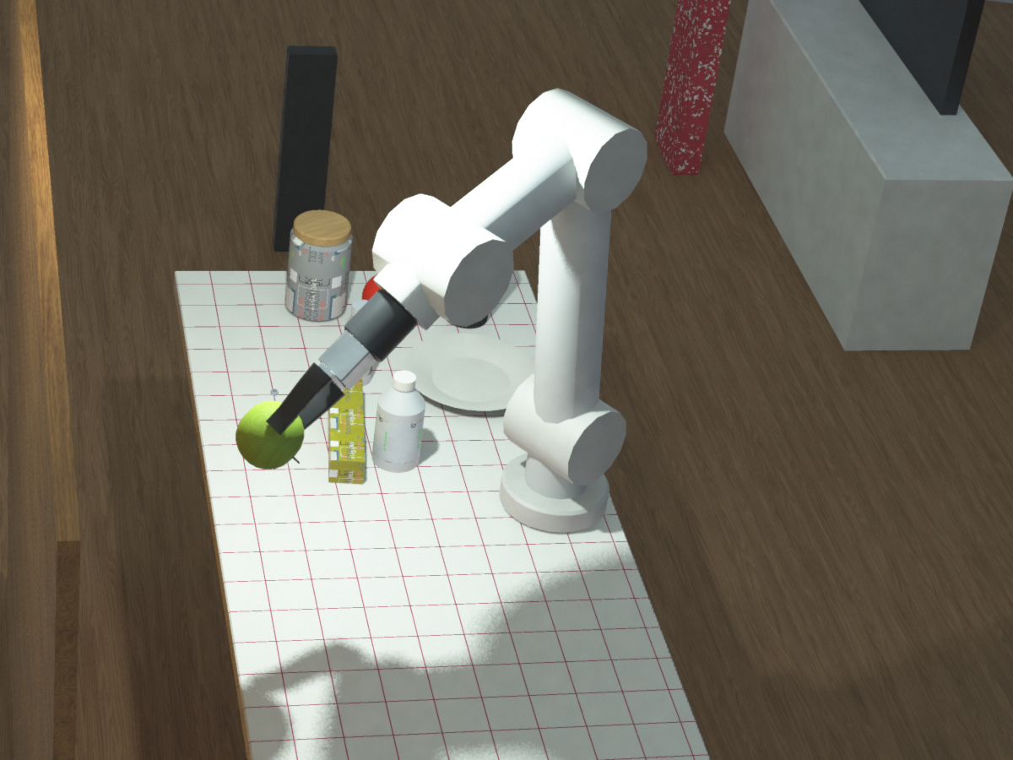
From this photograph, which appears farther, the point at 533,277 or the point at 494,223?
the point at 533,277

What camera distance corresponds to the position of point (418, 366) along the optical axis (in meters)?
3.378

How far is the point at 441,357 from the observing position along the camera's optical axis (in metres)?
3.415

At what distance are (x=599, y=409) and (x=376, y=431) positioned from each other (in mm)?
312

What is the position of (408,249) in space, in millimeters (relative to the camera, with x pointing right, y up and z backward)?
(-109, 144, -2662)

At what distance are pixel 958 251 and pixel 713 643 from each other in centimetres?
112.1

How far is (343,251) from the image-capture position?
11.193ft

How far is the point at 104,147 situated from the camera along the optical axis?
5.072 metres

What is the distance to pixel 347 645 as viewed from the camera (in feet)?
9.456

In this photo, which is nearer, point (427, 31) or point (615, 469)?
point (615, 469)

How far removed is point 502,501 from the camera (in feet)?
10.314

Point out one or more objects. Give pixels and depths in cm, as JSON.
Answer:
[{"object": "plate", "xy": [468, 370], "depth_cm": 340.1}, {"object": "bottle", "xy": [398, 425], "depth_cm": 314.2}]

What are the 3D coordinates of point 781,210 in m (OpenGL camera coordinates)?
(0.580, 0.357, -5.091)

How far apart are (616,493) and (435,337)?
36.01 inches

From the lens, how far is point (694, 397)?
179.00 inches

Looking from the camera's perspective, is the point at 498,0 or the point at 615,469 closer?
the point at 615,469

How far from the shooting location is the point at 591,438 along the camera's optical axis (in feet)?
10.012

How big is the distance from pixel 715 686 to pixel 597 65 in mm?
2199
